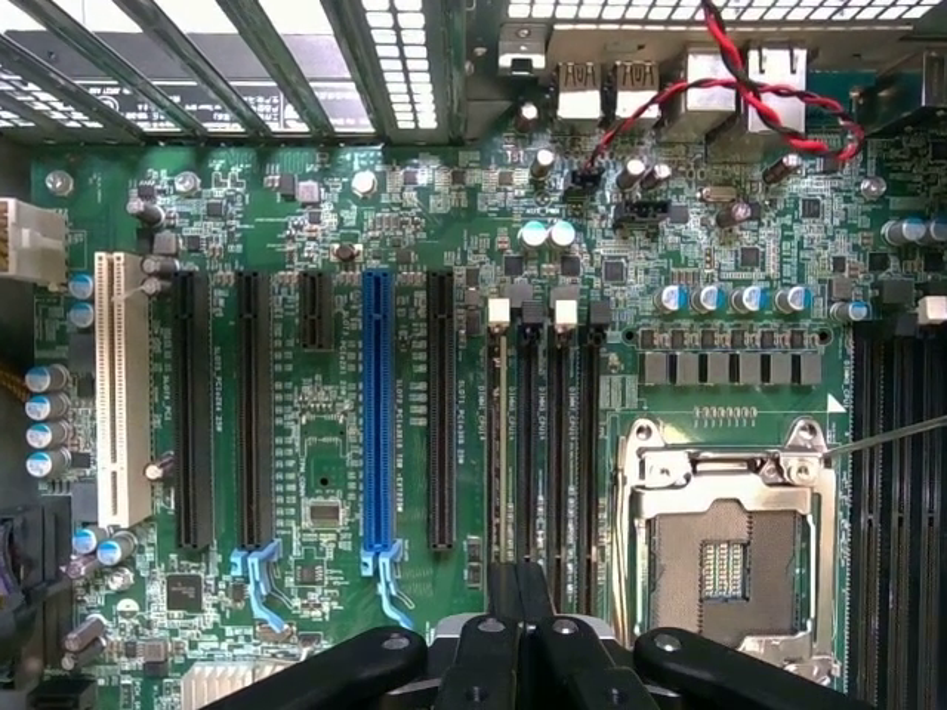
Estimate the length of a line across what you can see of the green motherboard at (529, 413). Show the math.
Physical span: about 26.4 cm
Opposite edges: (74, 428), (851, 403)
Apparent span = sqrt((851 - 74)^2 + (428 - 403)^2) = 777 px
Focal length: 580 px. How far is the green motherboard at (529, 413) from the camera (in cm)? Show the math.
Depth = focal length * physical span / apparent span = 580 * 26.4 / 777 = 19.7 cm
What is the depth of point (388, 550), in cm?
18.8
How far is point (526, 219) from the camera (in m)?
0.195
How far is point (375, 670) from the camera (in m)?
0.095
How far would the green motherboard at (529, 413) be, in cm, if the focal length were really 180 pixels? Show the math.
Depth = focal length * physical span / apparent span = 180 * 26.4 / 777 = 6.1 cm
